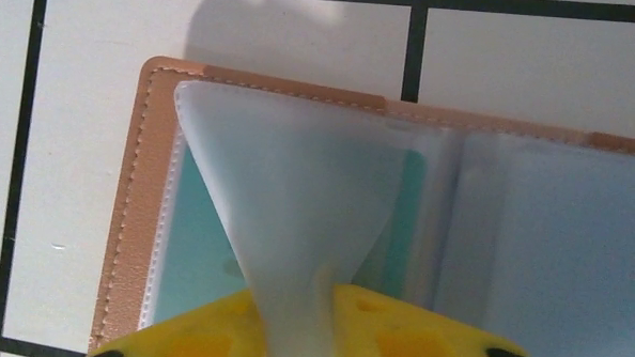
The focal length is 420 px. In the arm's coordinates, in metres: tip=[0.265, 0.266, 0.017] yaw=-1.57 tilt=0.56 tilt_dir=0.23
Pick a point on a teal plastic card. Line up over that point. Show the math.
Teal plastic card: at (202, 245)
Going straight down, the gripper lands at: (304, 302)
Offset right in the image ≈ -0.025 m
Offset up in the image ≈ 0.012 m
Image right, in the arm's axes = (cos(yaw), sin(yaw)) = (cos(-1.57), sin(-1.57)) = (0.001, -1.000)
Image up, in the arm's axes = (-sin(yaw), cos(yaw)) = (1.000, 0.001)
Move = offset right × image right + offset up × image up = -0.025 × (0.001, -1.000) + 0.012 × (1.000, 0.001) = (0.012, 0.025) m
Goal = tip + move = (0.265, 0.266) + (0.012, 0.025) = (0.277, 0.291) m
Length of the move = √(0.012² + 0.025²) = 0.028 m
Lined up before the move (within 0.02 m)? 0.028 ≥ 0.02, so no
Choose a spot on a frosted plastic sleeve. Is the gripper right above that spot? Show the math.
Frosted plastic sleeve: at (282, 171)
Going straight down, the gripper lands at: (304, 302)
Offset right in the image ≈ -0.005 m
Offset up in the image ≈ 0.030 m
Image right, in the arm's axes = (cos(yaw), sin(yaw)) = (cos(-1.57), sin(-1.57)) = (0.001, -1.000)
Image up, in the arm's axes = (-sin(yaw), cos(yaw)) = (1.000, 0.001)
Move = offset right × image right + offset up × image up = -0.005 × (0.001, -1.000) + 0.030 × (1.000, 0.001) = (0.030, 0.005) m
Goal = tip + move = (0.265, 0.266) + (0.030, 0.005) = (0.295, 0.271) m
Length of the move = √(0.030² + 0.005²) = 0.030 m
Lined up (within 0.02 m)? 0.030 ≥ 0.02, so no
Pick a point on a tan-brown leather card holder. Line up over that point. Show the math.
Tan-brown leather card holder: at (132, 213)
Going straight down, the gripper lands at: (304, 302)
Offset right in the image ≈ -0.044 m
Offset up in the image ≈ 0.020 m
Image right, in the arm's axes = (cos(yaw), sin(yaw)) = (cos(-1.57), sin(-1.57)) = (0.001, -1.000)
Image up, in the arm's axes = (-sin(yaw), cos(yaw)) = (1.000, 0.001)
Move = offset right × image right + offset up × image up = -0.044 × (0.001, -1.000) + 0.020 × (1.000, 0.001) = (0.020, 0.044) m
Goal = tip + move = (0.265, 0.266) + (0.020, 0.044) = (0.285, 0.310) m
Length of the move = √(0.020² + 0.044²) = 0.048 m
Lined up before the move (within 0.02 m)? 0.048 ≥ 0.02, so no
